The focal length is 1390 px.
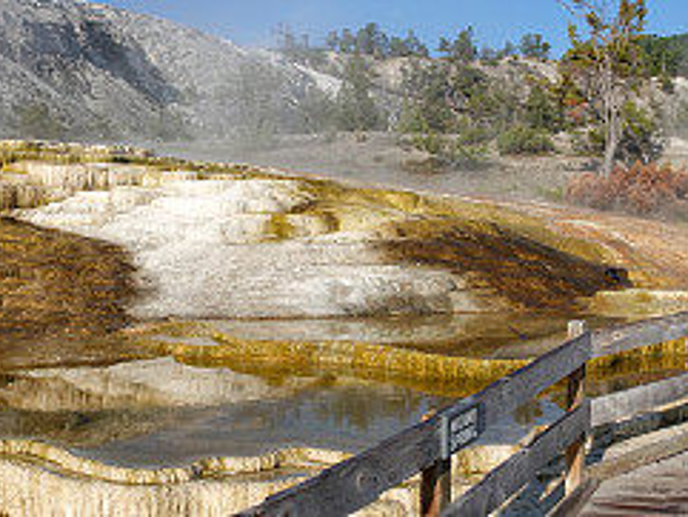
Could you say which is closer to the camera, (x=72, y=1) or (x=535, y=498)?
(x=535, y=498)

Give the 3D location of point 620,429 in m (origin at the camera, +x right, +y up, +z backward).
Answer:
(1.61, -1.01, -8.33)

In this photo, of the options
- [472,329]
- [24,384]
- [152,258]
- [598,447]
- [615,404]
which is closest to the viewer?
[615,404]

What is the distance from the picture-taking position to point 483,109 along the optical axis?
2443 inches

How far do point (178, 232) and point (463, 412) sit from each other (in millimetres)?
13976

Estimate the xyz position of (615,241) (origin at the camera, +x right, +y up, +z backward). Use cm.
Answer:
(411, 26, -2168)

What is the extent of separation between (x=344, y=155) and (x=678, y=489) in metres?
36.6

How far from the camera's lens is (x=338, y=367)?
11.9 m

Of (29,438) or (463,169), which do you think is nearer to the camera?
(29,438)

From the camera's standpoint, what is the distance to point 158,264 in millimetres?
16934

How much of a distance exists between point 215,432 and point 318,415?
128 cm

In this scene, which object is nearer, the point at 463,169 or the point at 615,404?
the point at 615,404

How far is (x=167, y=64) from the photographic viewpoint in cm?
7286

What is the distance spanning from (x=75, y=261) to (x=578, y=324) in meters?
11.6

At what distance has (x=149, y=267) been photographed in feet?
55.2

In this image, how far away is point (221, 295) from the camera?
51.4ft

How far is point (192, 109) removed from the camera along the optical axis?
6663 cm

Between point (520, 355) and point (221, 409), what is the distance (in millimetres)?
3422

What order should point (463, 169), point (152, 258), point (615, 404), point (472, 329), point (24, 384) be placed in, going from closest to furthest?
1. point (615, 404)
2. point (24, 384)
3. point (472, 329)
4. point (152, 258)
5. point (463, 169)

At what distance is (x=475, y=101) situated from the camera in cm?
6111

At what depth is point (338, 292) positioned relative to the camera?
15.5 metres

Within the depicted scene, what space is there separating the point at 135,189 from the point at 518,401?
50.4 ft

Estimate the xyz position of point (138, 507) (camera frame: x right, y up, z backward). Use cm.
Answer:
(-102, -123, -686)
